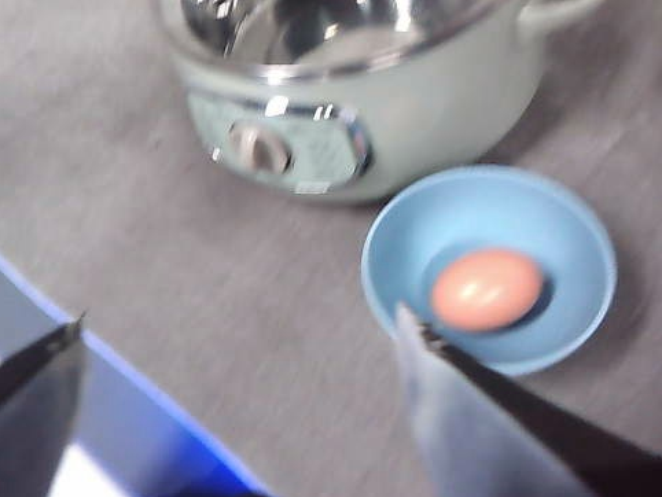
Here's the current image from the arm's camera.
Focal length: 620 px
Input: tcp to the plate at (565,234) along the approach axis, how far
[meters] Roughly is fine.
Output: 0.20 metres
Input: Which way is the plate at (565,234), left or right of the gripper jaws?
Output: right
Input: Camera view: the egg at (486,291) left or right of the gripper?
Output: right
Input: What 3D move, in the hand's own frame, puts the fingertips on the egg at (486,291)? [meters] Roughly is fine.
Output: right by 0.13 metres / down by 0.08 metres / forward by 0.18 metres
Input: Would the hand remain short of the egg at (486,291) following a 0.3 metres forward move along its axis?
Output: no
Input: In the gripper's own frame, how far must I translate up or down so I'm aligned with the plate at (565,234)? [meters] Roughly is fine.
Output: down by 0.06 metres
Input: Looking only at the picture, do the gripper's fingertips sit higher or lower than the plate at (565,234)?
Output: lower
